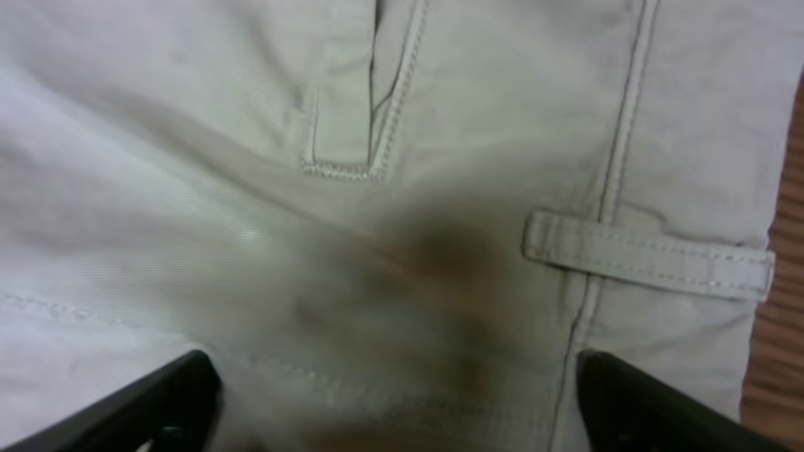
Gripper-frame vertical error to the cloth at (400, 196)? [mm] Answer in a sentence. The gripper's vertical error to the cloth at (400, 196), expressed in its own frame, is 33 millimetres up.
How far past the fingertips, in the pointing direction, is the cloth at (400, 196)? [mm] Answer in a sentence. Counting only the direction the gripper points, the cloth at (400, 196) is ahead of the jaw tips by 28 millimetres.
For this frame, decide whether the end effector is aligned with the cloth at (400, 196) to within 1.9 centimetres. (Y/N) N
